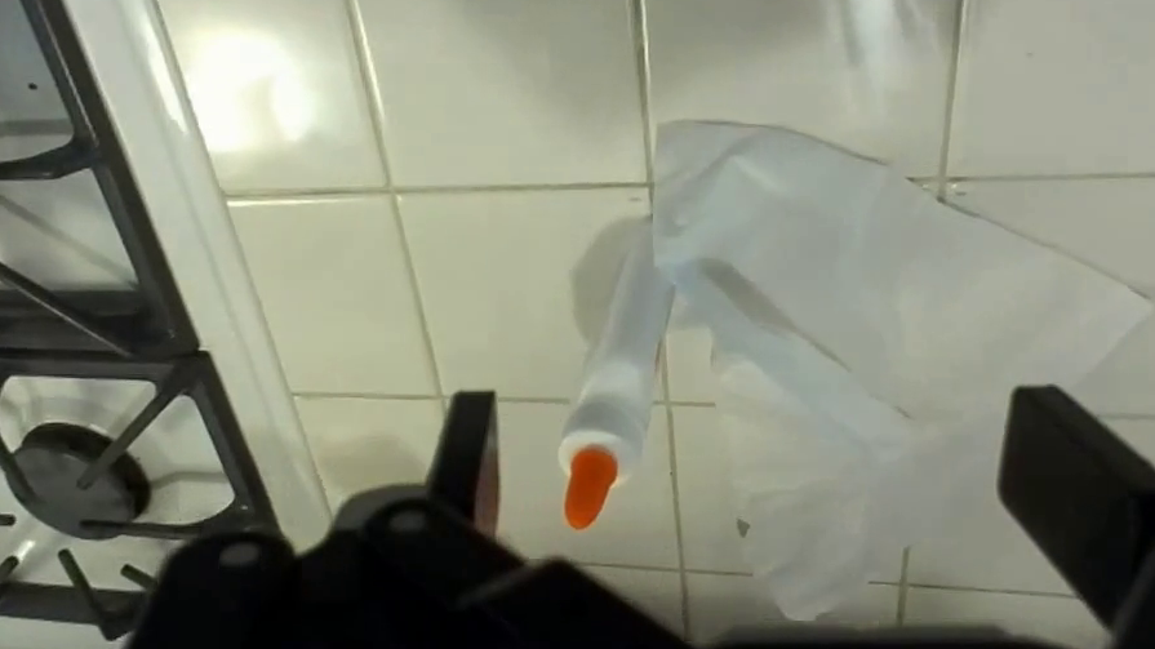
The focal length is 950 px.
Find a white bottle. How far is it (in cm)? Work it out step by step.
Pixel: (607, 421)
Edge pixels: (585, 365), (653, 388)
Span in the image = sqrt((653 - 585)^2 + (388 - 365)^2) = 72 px
True span: about 2.5 cm
Depth = focal length * true span / span in the image = 950 * 2.5 / 72 = 33.0 cm
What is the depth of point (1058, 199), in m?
0.350
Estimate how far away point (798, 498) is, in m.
0.449
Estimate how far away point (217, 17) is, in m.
0.379
